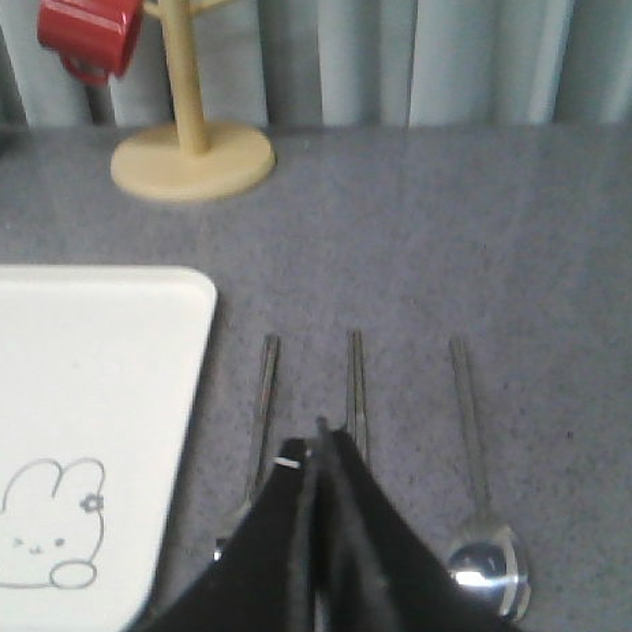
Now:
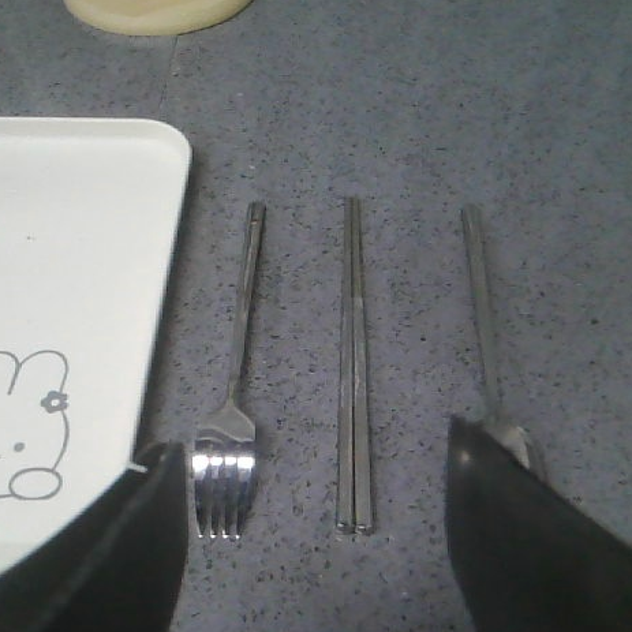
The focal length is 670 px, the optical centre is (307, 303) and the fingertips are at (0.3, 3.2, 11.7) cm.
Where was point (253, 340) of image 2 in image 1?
[268, 450]
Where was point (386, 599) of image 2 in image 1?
out of view
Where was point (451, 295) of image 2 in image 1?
[442, 412]
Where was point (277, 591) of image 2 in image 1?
out of view
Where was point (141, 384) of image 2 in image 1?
[168, 488]
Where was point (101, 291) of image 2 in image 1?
[136, 408]
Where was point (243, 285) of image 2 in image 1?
[260, 404]
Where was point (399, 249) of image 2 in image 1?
[396, 373]
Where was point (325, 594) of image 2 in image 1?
out of view
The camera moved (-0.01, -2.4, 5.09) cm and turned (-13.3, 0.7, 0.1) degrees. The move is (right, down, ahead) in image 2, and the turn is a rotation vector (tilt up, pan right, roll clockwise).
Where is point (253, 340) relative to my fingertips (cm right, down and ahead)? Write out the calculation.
In image 1: (268, 450)
Lens distortion: small
Corrected for the turn = (268, 450) rotated by (13.3, -0.7, -0.1) degrees = (261, 292)
Shift in y = 292 - 340 = -48 px
Pixels from centre = 292 - 303 = -11 px
Depth = (focal length * move down - pixels from centre * move ahead) / shift = (670 * (-2.4) - (-11) * 5.09) / (-48) = (-1608 - (-55.99)) / (-48) = -1552.01 / (-48) = 32.3 cm
Right of the camera = (x - centre x) * depth / focal length = (253 - 307) * 32.3 / 670 = -2.6 cm
Down from the camera = (y - centre y) * depth / focal length = (340 - 303) * 32.3 / 670 = 1.8 cm
Offset = (right, down, depth) - fingertips = (-2.6, 1.8, 32.3) - (0.3, 3.2, 11.7) = (-2.9, -1.4, 20.6) cm
Between the fingers? no
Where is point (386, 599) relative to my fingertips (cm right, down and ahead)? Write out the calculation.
In image 1: out of view, so can't triangulate
Depth: about 24.5 cm
Right of the camera = (x - centre x) * depth / focal length = (386 - 307) * 24.5 / 670 = 2.9 cm
Down from the camera = (y - centre y) * depth / focal length = (599 - 303) * 24.5 / 670 = 10.8 cm
Offset = (right, down, depth) - fingertips = (2.9, 10.8, 24.5) - (0.3, 3.2, 11.7) = (2.6, 7.6, 12.8) cm
Between the fingers? no
